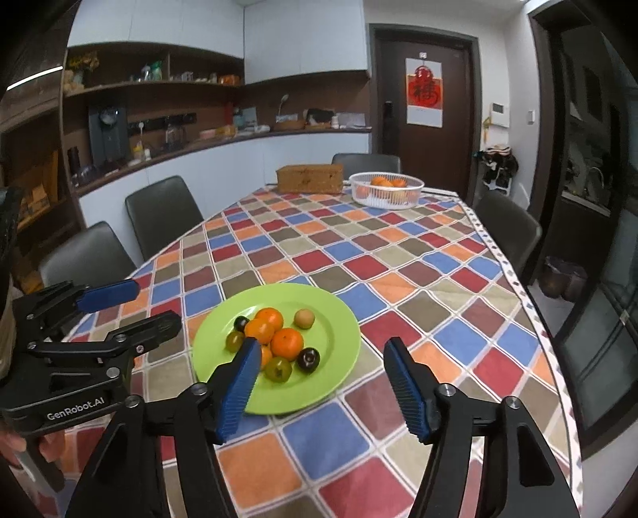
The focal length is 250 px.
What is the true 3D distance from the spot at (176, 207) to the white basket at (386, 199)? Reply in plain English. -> That's roughly 37.1 inches.
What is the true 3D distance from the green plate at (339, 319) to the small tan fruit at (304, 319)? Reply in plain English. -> That's roughly 1.8 inches.
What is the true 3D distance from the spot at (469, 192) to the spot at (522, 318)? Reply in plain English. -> That's roughly 78.5 inches.
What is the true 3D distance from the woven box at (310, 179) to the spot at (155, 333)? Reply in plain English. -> That's roughly 33.8 inches.
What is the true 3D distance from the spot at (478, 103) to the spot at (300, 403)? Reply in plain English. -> That's roughly 93.2 inches.
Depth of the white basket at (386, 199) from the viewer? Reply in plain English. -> Close to 29.0 inches.
